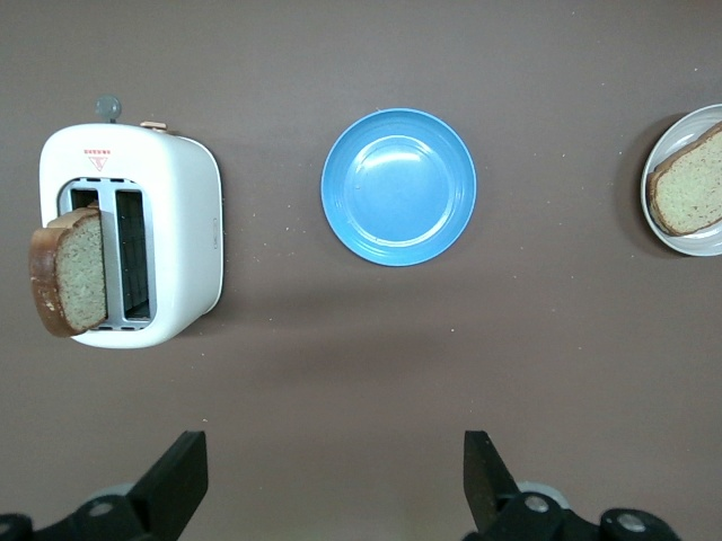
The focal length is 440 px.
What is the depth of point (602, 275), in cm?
62.0
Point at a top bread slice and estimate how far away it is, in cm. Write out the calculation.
Position in the image: (65, 248)
Edges: (63, 215), (71, 335)
Size in the image = sqrt((71 - 63)^2 + (335 - 215)^2) = 120 px
Real size ≈ 10.4 cm
Depth = focal length * real size / size in the image = 440 * 10.4 / 120 = 38.1 cm
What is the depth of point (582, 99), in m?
0.571
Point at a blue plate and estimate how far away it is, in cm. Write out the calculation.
Position in the image: (399, 177)
Edges: (398, 109), (398, 265)
Size in the image = 265 - 109 = 156 px
Real size ≈ 19.7 cm
Depth = focal length * real size / size in the image = 440 * 19.7 / 156 = 55.6 cm
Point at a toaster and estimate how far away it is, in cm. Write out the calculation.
Position in the image: (151, 179)
Edges: (129, 126), (134, 347)
Size in the image = sqrt((134 - 129)^2 + (347 - 126)^2) = 221 px
Real size ≈ 21.8 cm
Depth = focal length * real size / size in the image = 440 * 21.8 / 221 = 43.4 cm
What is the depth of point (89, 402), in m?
0.622
